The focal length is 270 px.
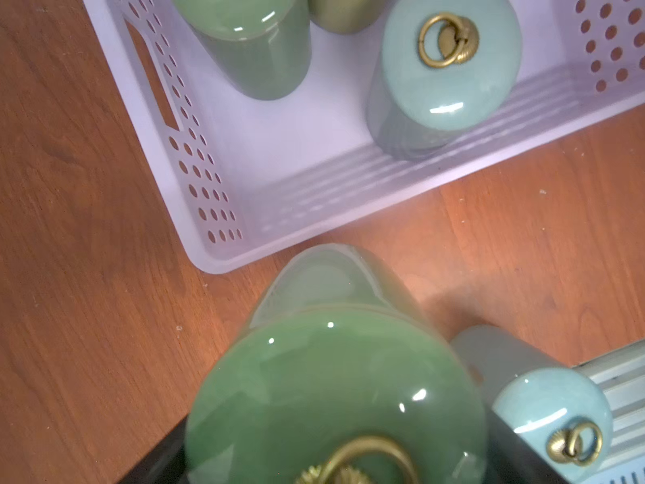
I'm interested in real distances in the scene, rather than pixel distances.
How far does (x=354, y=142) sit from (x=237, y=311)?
7.09 inches

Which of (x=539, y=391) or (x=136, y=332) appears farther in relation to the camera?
(x=136, y=332)

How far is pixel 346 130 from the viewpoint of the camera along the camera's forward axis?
242mm

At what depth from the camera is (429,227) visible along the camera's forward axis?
0.243 metres

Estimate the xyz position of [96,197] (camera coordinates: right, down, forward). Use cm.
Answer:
(-20.0, -3.7, 25.7)

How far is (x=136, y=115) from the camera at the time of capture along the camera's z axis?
6.64 inches

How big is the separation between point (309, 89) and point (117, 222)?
0.205 m

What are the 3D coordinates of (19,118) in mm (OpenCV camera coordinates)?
(-263, -101, 257)

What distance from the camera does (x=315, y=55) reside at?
23.9cm

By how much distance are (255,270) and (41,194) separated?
0.654 ft

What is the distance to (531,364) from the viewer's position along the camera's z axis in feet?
0.553

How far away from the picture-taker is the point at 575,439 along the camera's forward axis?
0.148m

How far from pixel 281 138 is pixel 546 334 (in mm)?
301

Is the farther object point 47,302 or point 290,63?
point 47,302

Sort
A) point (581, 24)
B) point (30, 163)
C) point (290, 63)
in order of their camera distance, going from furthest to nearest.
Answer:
point (30, 163) → point (581, 24) → point (290, 63)

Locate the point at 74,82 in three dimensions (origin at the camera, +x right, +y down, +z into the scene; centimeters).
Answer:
(-21.4, -13.0, 25.3)

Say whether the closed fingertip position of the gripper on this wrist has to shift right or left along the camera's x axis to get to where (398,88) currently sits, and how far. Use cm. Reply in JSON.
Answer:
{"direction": "right", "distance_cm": 3.7}

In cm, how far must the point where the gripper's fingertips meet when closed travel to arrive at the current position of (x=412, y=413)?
4.3

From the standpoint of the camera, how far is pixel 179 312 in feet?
0.852

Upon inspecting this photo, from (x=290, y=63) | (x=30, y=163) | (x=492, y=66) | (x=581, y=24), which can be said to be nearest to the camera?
(x=492, y=66)

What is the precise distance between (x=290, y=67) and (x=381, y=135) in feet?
0.271

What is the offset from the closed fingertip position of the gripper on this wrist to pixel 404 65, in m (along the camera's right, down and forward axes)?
(0.040, -0.145, 0.057)

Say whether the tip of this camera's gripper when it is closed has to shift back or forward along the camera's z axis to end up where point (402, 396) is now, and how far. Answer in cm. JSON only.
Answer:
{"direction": "back", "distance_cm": 3.7}

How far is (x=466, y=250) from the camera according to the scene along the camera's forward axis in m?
0.242

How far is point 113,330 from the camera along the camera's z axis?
0.864ft

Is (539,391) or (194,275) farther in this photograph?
(194,275)

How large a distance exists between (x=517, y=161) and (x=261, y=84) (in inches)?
8.96
